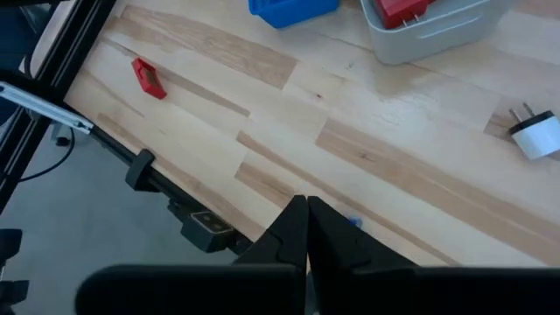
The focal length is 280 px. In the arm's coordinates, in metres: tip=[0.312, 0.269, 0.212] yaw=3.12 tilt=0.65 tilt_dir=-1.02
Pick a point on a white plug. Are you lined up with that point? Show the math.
White plug: at (535, 131)
Where the gripper would land, going straight down: (366, 209)
Offset right in the image ≈ 0.152 m
Offset up in the image ≈ 0.068 m
Image right, in the arm's axes = (cos(yaw), sin(yaw)) = (cos(3.12), sin(3.12)) = (-1.000, 0.022)
Image up, in the arm's axes = (-sin(yaw), cos(yaw)) = (-0.022, -1.000)
Move = offset right × image right + offset up × image up = 0.152 × (-1.000, 0.022) + 0.068 × (-0.022, -1.000) = (-0.153, -0.065) m
Target = tip + move = (0.312, 0.269) + (-0.153, -0.065) = (0.159, 0.204) m
Distance to move = √((-0.153)² + (-0.065)²) = 0.166 m
Lined up (within 0.02 m)? 0.166 ≥ 0.02, so no
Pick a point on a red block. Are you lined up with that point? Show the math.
Red block: at (144, 71)
Where the gripper would land, going straight down: (366, 209)
Offset right in the image ≈ -0.310 m
Offset up in the image ≈ 0.204 m
Image right, in the arm's axes = (cos(yaw), sin(yaw)) = (cos(3.12), sin(3.12)) = (-1.000, 0.022)
Image up, in the arm's axes = (-sin(yaw), cos(yaw)) = (-0.022, -1.000)
Move = offset right × image right + offset up × image up = -0.310 × (-1.000, 0.022) + 0.204 × (-0.022, -1.000) = (0.306, -0.211) m
Target = tip + move = (0.312, 0.269) + (0.306, -0.211) = (0.618, 0.058) m
Distance to move = √(0.306² + (-0.211)²) = 0.372 m
Lined up (within 0.02 m)? 0.372 ≥ 0.02, so no
